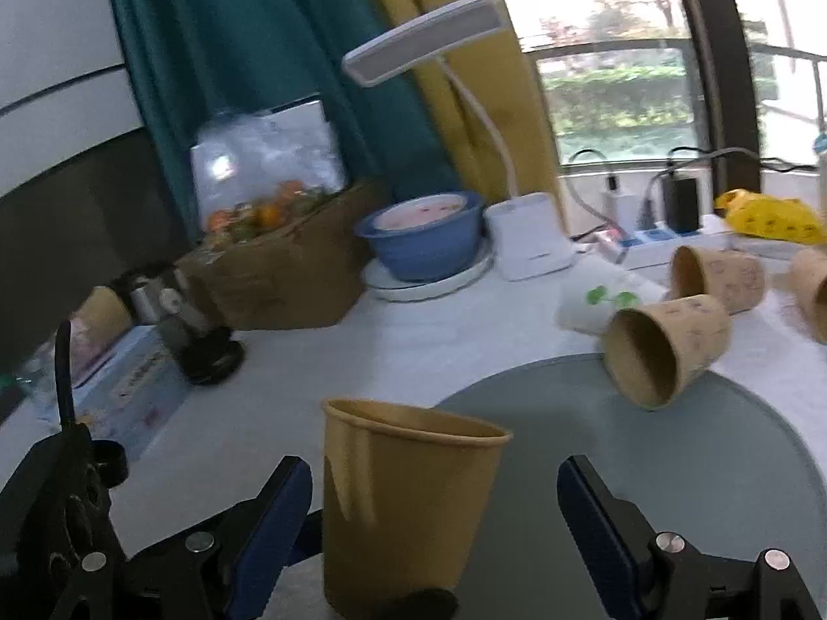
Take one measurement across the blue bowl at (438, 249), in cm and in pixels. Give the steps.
True span ≈ 13.5 cm
Opposite edges: (373, 251), (481, 229)
Span in the image = √((481 - 373)² + (251 - 229)²) = 110 px
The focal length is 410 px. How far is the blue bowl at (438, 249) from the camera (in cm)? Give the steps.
Depth = focal length × true span / span in the image = 410 × 13.5 / 110 = 50.3 cm
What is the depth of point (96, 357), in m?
0.361
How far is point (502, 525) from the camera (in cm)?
22.2
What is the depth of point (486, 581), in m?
0.194
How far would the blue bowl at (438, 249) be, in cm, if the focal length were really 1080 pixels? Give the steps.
Depth = focal length × true span / span in the image = 1080 × 13.5 / 110 = 132.5 cm
